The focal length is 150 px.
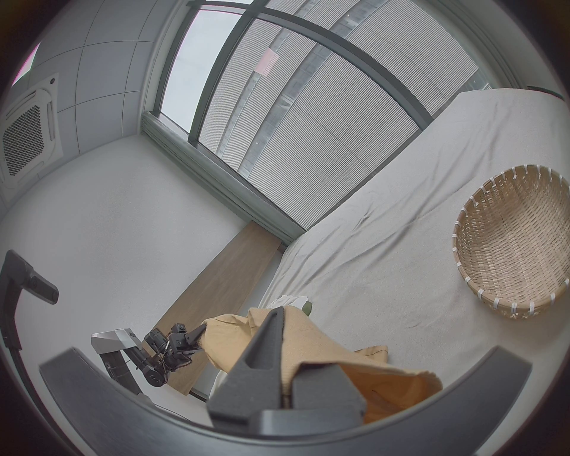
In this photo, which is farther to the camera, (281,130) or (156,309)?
(281,130)

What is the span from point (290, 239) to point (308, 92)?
130.6cm

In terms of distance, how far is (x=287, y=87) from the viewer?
0.92 m

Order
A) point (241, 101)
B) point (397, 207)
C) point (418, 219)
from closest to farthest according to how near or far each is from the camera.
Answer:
point (418, 219) → point (397, 207) → point (241, 101)

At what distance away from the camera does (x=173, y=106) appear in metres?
1.33

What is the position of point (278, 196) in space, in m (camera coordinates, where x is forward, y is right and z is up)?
(1.485, -0.054, 0.315)

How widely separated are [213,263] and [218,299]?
28.6 cm

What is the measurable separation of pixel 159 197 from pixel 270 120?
122.7cm

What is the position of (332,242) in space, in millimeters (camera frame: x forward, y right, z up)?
(819, 259, -76)

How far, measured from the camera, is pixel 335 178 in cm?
118.8

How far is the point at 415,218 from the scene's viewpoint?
0.39 metres

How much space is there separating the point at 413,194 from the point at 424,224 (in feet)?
0.60

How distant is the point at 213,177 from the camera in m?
1.41

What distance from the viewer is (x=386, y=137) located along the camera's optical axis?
2.881 ft

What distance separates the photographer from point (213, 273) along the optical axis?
1.08 m

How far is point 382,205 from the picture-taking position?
2.010 ft

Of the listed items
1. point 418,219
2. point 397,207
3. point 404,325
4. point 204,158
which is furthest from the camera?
point 204,158

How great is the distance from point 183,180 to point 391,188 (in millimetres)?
1840

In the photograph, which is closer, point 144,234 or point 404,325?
point 404,325

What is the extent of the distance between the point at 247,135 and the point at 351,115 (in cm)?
89.6

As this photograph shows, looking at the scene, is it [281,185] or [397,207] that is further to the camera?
[281,185]

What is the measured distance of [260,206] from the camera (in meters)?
1.44

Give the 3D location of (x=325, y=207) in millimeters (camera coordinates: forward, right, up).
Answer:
(1357, 370, 187)
